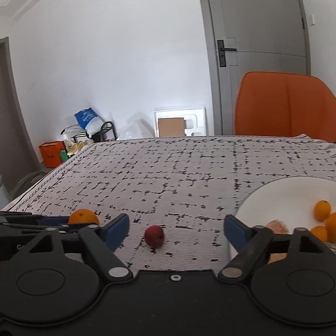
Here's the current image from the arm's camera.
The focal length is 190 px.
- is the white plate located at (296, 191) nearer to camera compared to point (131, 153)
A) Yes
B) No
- A
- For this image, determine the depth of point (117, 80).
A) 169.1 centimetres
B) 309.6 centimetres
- A
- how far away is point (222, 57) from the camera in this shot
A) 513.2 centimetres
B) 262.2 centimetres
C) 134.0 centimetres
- C
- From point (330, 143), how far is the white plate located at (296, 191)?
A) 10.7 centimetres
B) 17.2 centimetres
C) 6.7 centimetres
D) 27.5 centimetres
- D
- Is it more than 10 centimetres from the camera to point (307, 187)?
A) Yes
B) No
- A
